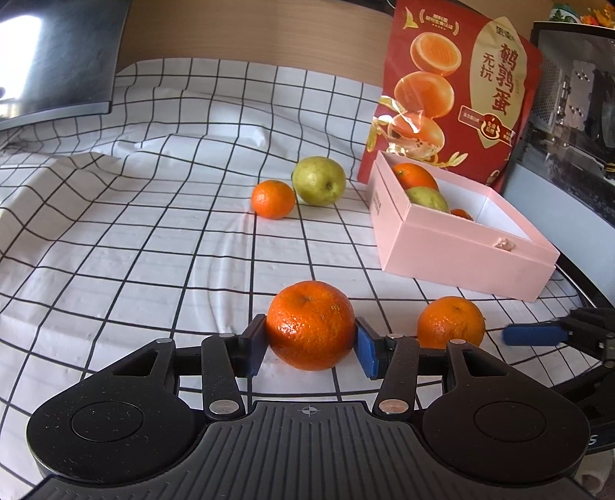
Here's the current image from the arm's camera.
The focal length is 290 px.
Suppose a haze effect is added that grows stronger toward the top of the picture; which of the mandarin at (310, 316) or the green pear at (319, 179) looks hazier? The green pear
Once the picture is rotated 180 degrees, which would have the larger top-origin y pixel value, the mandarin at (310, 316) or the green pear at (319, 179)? The green pear
